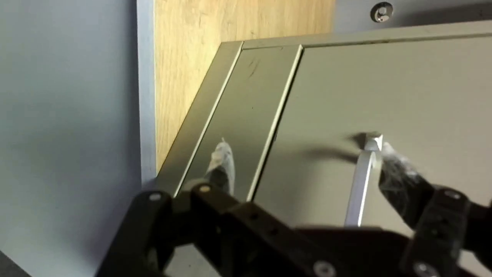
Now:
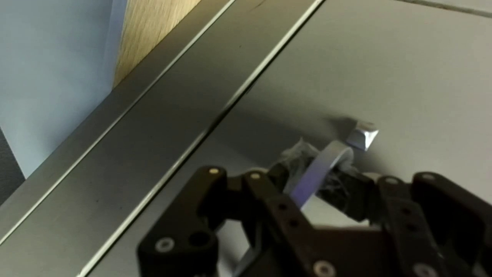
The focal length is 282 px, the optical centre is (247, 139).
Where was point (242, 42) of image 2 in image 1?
[252, 105]
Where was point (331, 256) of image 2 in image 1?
on the gripper
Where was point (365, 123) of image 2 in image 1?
[371, 133]
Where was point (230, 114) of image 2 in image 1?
[269, 160]
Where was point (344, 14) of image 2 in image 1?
[319, 63]
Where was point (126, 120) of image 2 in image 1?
hidden
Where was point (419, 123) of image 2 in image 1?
[408, 120]
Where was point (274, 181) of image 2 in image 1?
on the gripper
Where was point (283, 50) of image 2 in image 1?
[287, 101]
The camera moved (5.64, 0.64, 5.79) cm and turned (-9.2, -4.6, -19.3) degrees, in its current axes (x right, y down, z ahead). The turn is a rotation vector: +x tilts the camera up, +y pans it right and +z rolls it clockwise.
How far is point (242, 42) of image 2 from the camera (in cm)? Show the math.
Match in image 1: (252, 105)
Lens distortion: small
With the camera's turn undone = (252, 105) rotated by (9.2, 4.6, 19.3) degrees = (294, 66)
Disparity in x = 294 - 242 = 52 px
Pixels from centre = 294 - 247 = 47 px
Depth = (focal length × move right - pixels from centre × move ahead) / disparity = (282 × 5.64 - 47 × 5.79) / 52 = (1590.48 - 272.13) / 52 = 1318.35 / 52 = 25.4 cm
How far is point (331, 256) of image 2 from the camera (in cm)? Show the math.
Match in image 1: it moves with the camera, so can't triangulate
Estimated depth ≈ 7.4 cm
